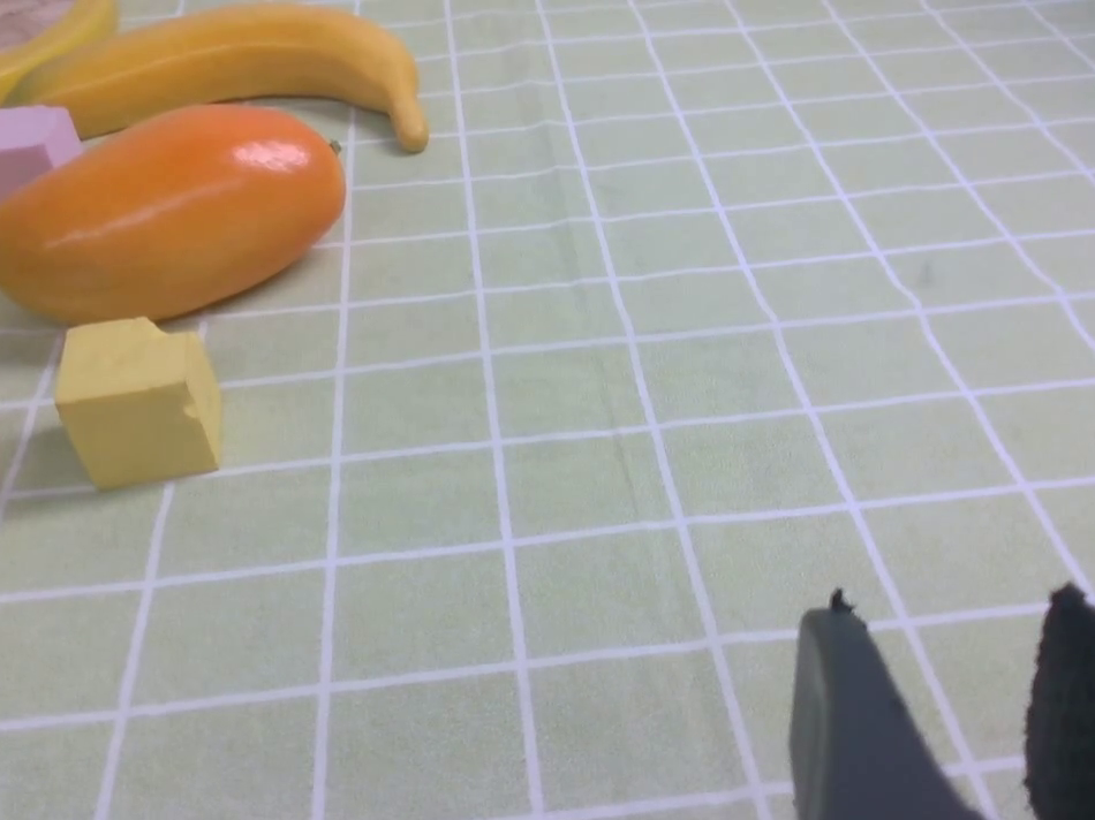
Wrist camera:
Q: Which way should the yellow foam cube seen at 140,407 be pushed to move it toward the middle of the photo, right or left?
A: right
Q: Would the glossy orange mango be right of centre in a horizontally flipped copy of this image?
A: yes
Q: If the items were numbered upward starting from the bottom of the picture, which of the glossy orange mango or the yellow foam cube seen at 140,407 gets the larger number?
A: the glossy orange mango
Q: Moving the glossy orange mango away from the photo's centre by pushing: which side is the pusher on, right or left?
A: right
